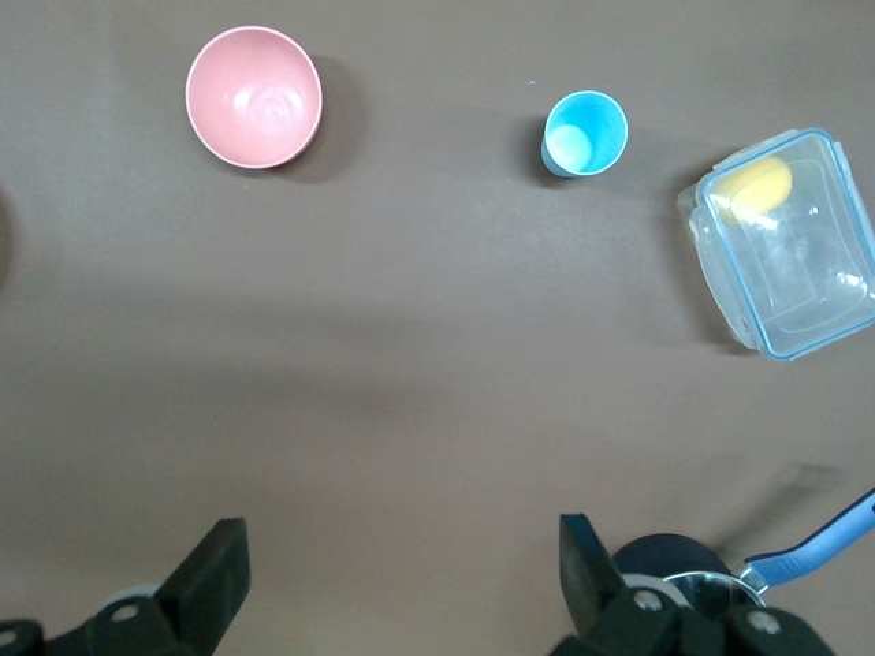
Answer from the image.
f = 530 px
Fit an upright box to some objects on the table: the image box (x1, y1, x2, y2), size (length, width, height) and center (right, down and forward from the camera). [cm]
pink bowl: [186, 26, 323, 168]; [13.1, 12.9, 4.2]; [-18.6, -23.6, 55.0] cm
blue cup: [541, 90, 628, 178]; [8.1, 7.6, 6.8]; [13.9, -19.2, 53.4] cm

